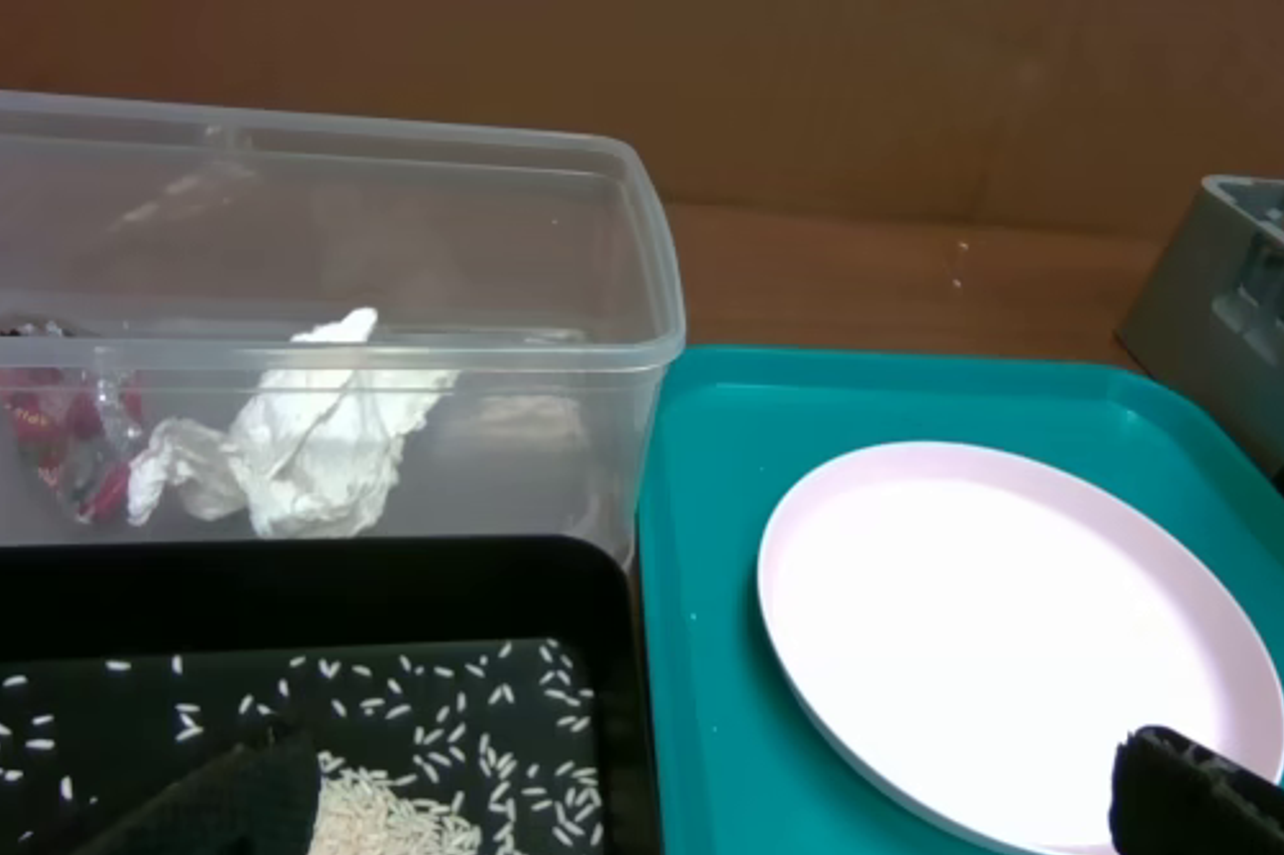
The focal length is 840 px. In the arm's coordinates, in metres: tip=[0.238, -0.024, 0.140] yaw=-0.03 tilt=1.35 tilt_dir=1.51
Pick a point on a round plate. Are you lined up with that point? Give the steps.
Round plate: pixel (1000, 620)
Spot straight below the gripper: below the picture
Gap right in the picture ≈ 0.130 m
Gap up in the picture ≈ 0.161 m
Picture right, in the arm's axes = (cos(yaw), sin(yaw)) = (cos(-0.03), sin(-0.03)) = (1.000, -0.030)
Picture up, in the arm's axes = (-sin(yaw), cos(yaw)) = (0.030, 1.000)
Move = gap right × picture right + gap up × picture up = 0.130 × (1.000, -0.030) + 0.161 × (0.030, 1.000) = (0.135, 0.157) m
Goal = tip + move = (0.238, -0.024) + (0.135, 0.157) = (0.373, 0.133) m
Length of the move = √(0.135² + 0.157²) = 0.207 m
Lined up (within 0.02 m)? 0.207 ≥ 0.02, so no
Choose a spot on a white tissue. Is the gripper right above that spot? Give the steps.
White tissue: pixel (301, 460)
Spot straight below the gripper: below the picture
Gap right in the picture ≈ -0.117 m
Gap up in the picture ≈ 0.147 m
Picture right, in the arm's axes = (cos(yaw), sin(yaw)) = (cos(-0.03), sin(-0.03)) = (1.000, -0.030)
Picture up, in the arm's axes = (-sin(yaw), cos(yaw)) = (0.030, 1.000)
Move = gap right × picture right + gap up × picture up = -0.117 × (1.000, -0.030) + 0.147 × (0.030, 1.000) = (-0.113, 0.151) m
Goal = tip + move = (0.238, -0.024) + (-0.113, 0.151) = (0.125, 0.127) m
Length of the move = √((-0.113)² + 0.151²) = 0.189 m
Lined up (within 0.02 m)? 0.189 ≥ 0.02, so no
